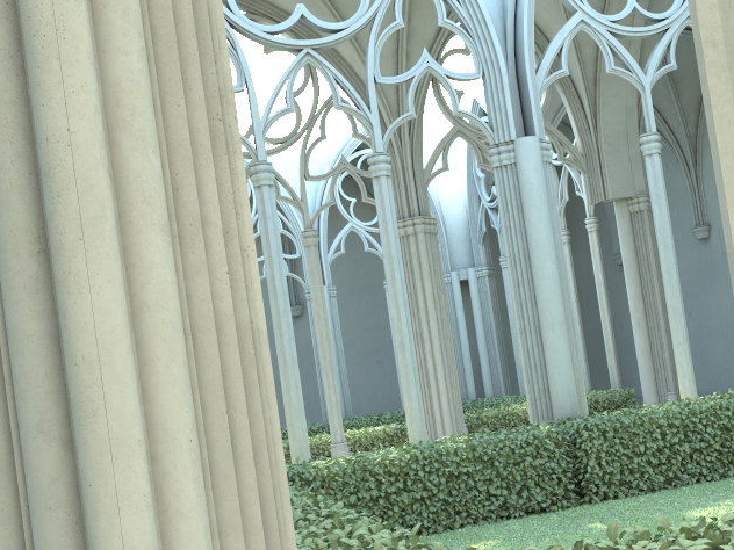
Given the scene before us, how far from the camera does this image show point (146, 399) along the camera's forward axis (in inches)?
79.5

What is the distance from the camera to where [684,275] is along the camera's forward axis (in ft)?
77.0

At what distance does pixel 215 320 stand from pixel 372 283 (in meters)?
26.8

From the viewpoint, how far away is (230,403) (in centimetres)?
219

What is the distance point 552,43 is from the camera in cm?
1187

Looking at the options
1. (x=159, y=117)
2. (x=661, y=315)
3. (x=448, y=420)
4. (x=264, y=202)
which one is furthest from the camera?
(x=661, y=315)

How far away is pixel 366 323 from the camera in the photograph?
1132 inches

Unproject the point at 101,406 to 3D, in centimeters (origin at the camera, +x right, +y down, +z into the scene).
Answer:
(-49, 24, 192)

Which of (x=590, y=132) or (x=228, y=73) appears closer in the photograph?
(x=228, y=73)

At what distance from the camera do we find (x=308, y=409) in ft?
92.2

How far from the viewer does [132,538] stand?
74.7 inches

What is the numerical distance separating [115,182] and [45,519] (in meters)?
0.66

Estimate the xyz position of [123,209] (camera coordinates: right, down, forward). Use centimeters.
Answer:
(-47, -13, 206)

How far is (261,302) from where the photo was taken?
2.30 m

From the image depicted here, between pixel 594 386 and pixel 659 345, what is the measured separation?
12.5 metres

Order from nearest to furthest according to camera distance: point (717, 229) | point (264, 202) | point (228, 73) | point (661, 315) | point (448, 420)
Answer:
point (228, 73) < point (264, 202) < point (448, 420) < point (661, 315) < point (717, 229)

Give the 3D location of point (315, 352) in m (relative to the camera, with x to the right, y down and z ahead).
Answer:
(-1.20, 1.81, 24.12)

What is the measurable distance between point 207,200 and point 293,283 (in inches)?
1029

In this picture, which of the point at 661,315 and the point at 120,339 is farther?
the point at 661,315

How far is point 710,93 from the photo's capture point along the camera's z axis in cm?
264

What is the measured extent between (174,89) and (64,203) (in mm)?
402

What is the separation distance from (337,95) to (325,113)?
495 centimetres
